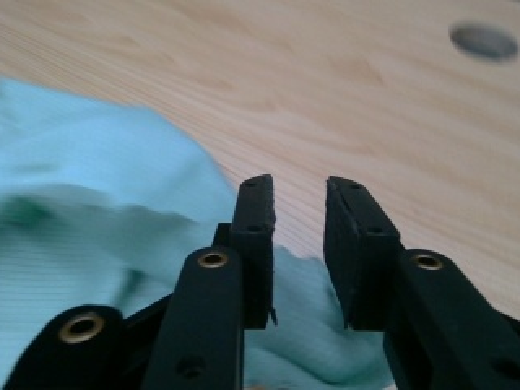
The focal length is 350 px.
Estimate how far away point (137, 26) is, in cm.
26.0
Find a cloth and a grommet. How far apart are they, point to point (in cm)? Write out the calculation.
Cloth: pixel (49, 226), depth ≈ 16.0 cm
Grommet: pixel (485, 41), depth ≈ 26.2 cm
Gap in the image plane ≈ 29.2 cm
Depth gap = 26.2 - 16.0 = 10.2 cm
Total distance = √(gap in the image plane² + depth gap²) = √(29.2² + 10.2²) = 30.9 cm
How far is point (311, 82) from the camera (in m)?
0.23
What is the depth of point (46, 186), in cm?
16.1
